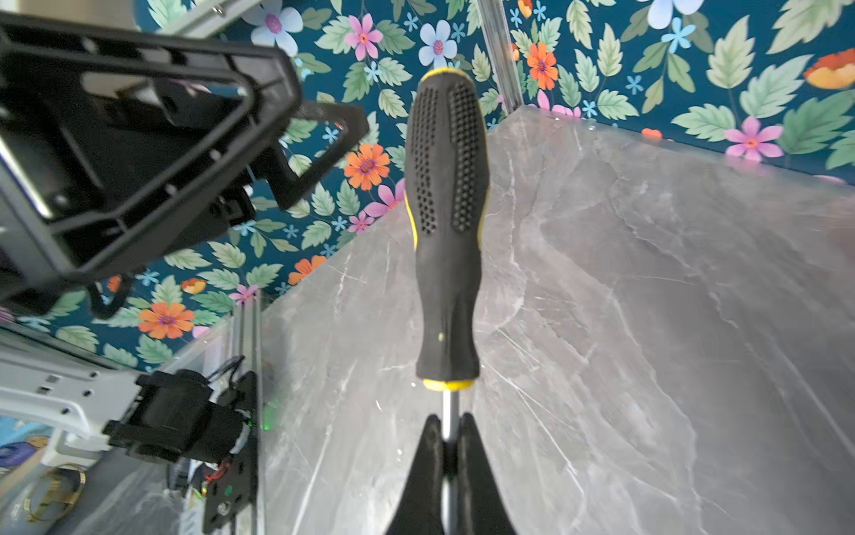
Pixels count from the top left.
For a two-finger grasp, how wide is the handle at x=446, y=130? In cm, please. 1.9
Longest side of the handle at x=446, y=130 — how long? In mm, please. 83
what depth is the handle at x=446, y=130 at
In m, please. 0.082
